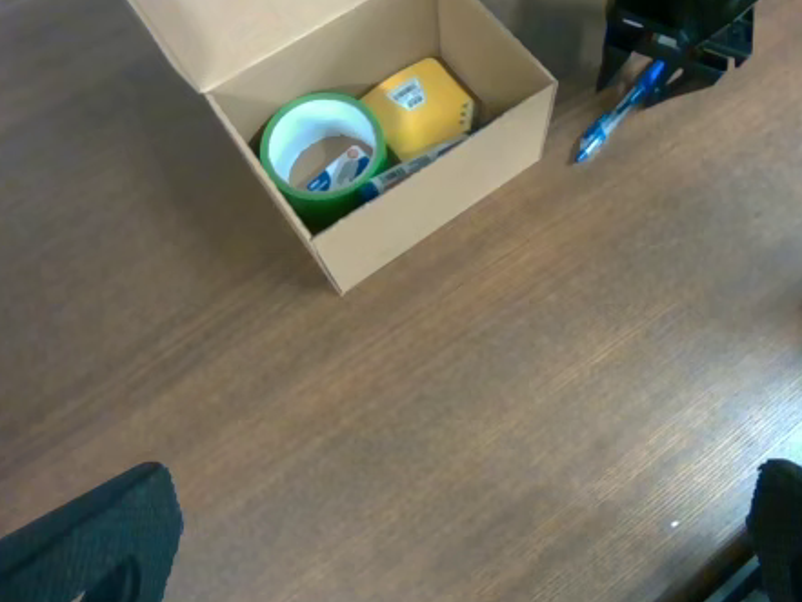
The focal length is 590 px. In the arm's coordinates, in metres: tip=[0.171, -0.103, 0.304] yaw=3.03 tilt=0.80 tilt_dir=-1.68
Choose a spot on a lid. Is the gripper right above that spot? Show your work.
Lid: pixel (230, 6)
Going straight down, the gripper lands at: (467, 494)
Offset right in the picture ≈ -0.162 m
Offset up in the picture ≈ 0.303 m
Picture right, in the arm's axes = (cos(yaw), sin(yaw)) = (cos(3.03), sin(3.03)) = (-0.994, 0.111)
Picture up, in the arm's axes = (-sin(yaw), cos(yaw)) = (-0.111, -0.994)
Move = offset right × picture right + offset up × picture up = -0.162 × (-0.994, 0.111) + 0.303 × (-0.111, -0.994) = (0.127, -0.319) m
Target = tip + move = (0.171, -0.103) + (0.127, -0.319) = (0.298, -0.422) m
Length of the move = √(0.127² + (-0.319)²) = 0.343 m
Lined up (within 0.02 m)? 0.343 ≥ 0.02, so no
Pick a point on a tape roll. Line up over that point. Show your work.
Tape roll: pixel (319, 117)
Going straight down, the gripper lands at: (467, 494)
Offset right in the picture ≈ -0.118 m
Offset up in the picture ≈ 0.272 m
Picture right, in the arm's axes = (cos(yaw), sin(yaw)) = (cos(3.03), sin(3.03)) = (-0.994, 0.111)
Picture up, in the arm's axes = (-sin(yaw), cos(yaw)) = (-0.111, -0.994)
Move = offset right × picture right + offset up × picture up = -0.118 × (-0.994, 0.111) + 0.272 × (-0.111, -0.994) = (0.087, -0.283) m
Target = tip + move = (0.171, -0.103) + (0.087, -0.283) = (0.258, -0.386) m
Length of the move = √(0.087² + (-0.283)²) = 0.296 m
Lined up already (within 0.02 m)? 0.296 ≥ 0.02, so no
